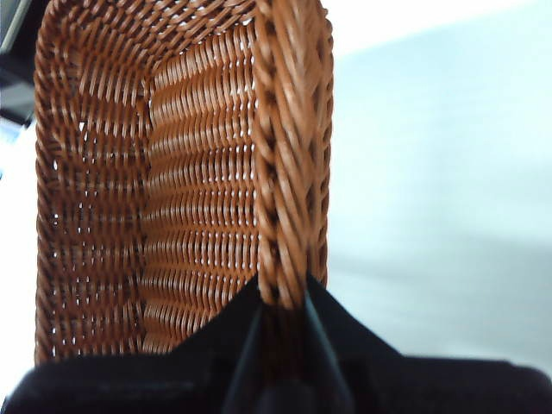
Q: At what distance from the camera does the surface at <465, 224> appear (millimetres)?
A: 259 millimetres
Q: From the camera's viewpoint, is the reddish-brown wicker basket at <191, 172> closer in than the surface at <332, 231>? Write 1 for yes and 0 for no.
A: 1
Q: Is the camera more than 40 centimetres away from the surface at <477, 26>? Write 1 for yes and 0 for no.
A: 0
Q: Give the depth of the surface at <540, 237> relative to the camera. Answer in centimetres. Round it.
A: 23 centimetres
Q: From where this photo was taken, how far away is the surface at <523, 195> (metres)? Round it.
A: 0.24 metres
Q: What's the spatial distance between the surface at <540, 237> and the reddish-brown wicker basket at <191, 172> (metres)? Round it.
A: 0.21 metres
